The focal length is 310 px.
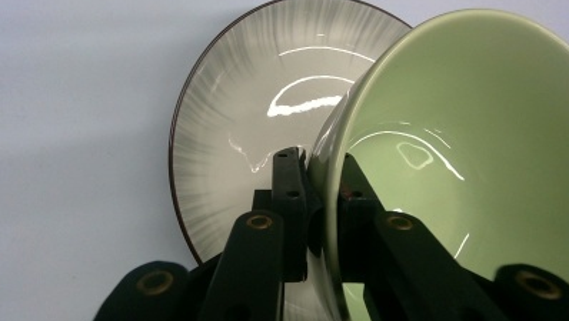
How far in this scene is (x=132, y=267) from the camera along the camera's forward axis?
0.143 m

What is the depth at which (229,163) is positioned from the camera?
0.160m

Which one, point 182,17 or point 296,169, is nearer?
point 296,169

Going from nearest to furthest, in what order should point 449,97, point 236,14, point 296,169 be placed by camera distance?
1. point 296,169
2. point 449,97
3. point 236,14

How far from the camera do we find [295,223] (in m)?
0.077

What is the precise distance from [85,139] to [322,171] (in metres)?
0.121

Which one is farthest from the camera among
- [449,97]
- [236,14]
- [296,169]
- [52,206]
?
[236,14]

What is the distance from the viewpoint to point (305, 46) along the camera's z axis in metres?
0.180

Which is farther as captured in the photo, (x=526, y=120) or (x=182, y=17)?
(x=182, y=17)

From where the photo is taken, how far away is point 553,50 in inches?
4.23

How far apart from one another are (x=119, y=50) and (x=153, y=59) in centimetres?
1.7

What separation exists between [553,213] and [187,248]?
0.178m

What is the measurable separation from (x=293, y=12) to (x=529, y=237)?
17.0cm

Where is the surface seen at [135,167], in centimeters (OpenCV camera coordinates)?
(-7.3, 0.3, 15.0)

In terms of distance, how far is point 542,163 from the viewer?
15.2 centimetres

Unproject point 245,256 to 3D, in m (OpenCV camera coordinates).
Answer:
(-0.008, 0.019, 0.061)

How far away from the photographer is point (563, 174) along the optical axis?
14.4 centimetres

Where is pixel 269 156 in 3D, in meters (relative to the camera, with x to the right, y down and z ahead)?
(-0.008, -0.002, 0.169)

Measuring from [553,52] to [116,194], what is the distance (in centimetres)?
18.5

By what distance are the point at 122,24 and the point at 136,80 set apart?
3.1 cm

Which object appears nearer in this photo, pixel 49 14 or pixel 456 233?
pixel 49 14

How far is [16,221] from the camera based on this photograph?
13.1cm

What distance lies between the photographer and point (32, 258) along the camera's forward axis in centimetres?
13.1
